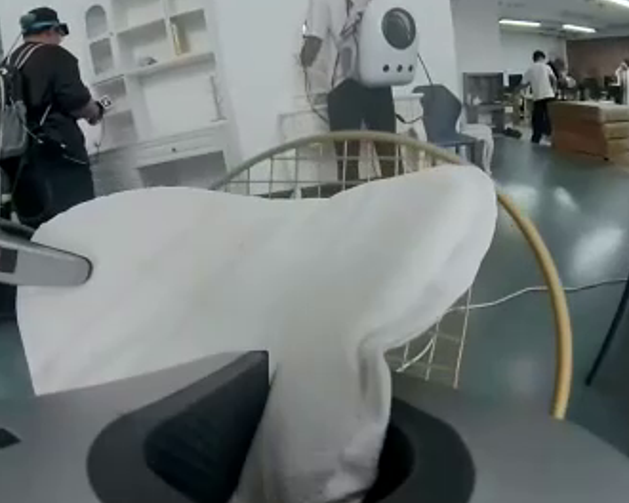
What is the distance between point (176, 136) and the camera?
153.0cm

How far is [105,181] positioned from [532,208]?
9.358 ft

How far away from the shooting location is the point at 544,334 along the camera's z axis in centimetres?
87.1

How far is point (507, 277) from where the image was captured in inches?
46.44

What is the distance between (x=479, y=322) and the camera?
98.1cm

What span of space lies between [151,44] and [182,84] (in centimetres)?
40.6

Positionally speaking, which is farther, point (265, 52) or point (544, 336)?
point (265, 52)

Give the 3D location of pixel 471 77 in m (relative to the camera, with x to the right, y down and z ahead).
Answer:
(2.797, -2.925, 4.182)

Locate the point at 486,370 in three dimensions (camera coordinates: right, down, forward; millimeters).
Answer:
(528, 372, 811)

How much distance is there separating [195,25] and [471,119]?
4596 mm

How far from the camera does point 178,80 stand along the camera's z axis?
1.807 m

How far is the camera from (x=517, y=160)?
2.655m

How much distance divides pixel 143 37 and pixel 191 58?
1.571 feet

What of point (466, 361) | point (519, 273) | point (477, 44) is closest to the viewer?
point (466, 361)

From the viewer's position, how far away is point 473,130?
221.4 cm

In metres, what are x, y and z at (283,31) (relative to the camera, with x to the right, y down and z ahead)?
(-0.205, -1.610, 1.753)

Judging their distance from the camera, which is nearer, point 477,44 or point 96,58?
point 96,58

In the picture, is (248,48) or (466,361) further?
(248,48)

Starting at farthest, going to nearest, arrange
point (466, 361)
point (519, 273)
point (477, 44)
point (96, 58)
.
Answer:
point (477, 44), point (96, 58), point (519, 273), point (466, 361)

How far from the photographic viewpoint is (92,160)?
1.510 m

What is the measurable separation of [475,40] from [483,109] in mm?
1220

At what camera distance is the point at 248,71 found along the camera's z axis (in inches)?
73.13

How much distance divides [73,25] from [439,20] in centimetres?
298.8
